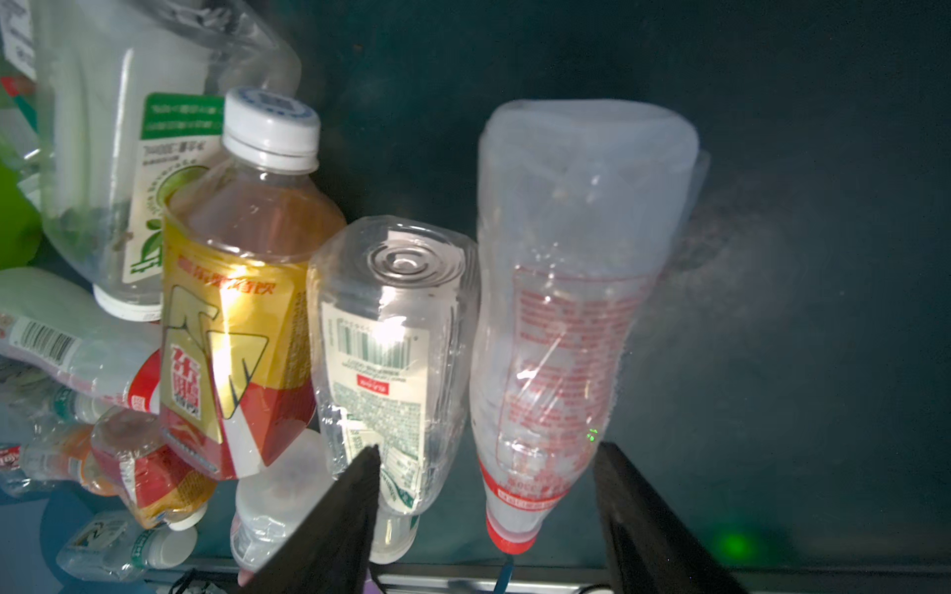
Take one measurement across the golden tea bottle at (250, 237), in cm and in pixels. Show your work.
Physical span ≈ 17.9 cm
Edges: (211, 476), (275, 94)
Span in the image = √((275 − 211)² + (476 − 94)²) = 387 px
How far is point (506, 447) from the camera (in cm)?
11.6
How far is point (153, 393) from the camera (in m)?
0.22
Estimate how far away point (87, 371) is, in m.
0.22
